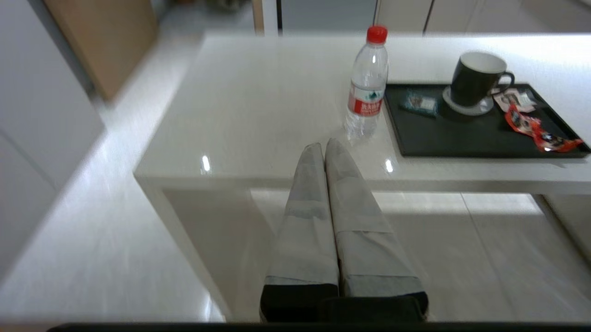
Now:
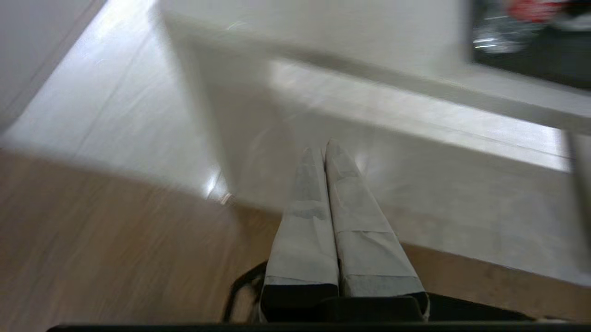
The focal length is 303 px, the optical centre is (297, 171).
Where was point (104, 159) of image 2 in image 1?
[93, 309]
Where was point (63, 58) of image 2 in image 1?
[49, 216]
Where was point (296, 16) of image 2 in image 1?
[252, 153]
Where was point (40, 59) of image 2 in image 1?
[27, 222]
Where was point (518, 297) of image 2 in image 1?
out of view
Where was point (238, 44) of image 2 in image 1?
[208, 187]
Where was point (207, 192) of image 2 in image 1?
[203, 320]
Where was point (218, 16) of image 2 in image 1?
[187, 168]
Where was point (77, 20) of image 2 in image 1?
[63, 178]
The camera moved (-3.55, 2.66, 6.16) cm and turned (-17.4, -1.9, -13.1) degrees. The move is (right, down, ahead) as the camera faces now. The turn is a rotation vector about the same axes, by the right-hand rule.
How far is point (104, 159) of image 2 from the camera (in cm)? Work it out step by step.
In image 1: (93, 309)
Lens distortion: small
With the camera's turn undone = (93, 309) rotated by (17.4, 1.9, 13.1) degrees = (106, 165)
Disparity in y = 165 − 159 = 6 px, too small to triangulate
Depth by eye ≈ 126.7 cm
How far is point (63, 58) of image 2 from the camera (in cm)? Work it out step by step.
In image 1: (49, 216)
Lens distortion: small
With the camera's turn undone = (49, 216) rotated by (17.4, 1.9, 13.1) degrees = (65, 67)
Disparity in y = 67 − 58 = 9 px, too small to triangulate
Depth by eye ≈ 144.3 cm
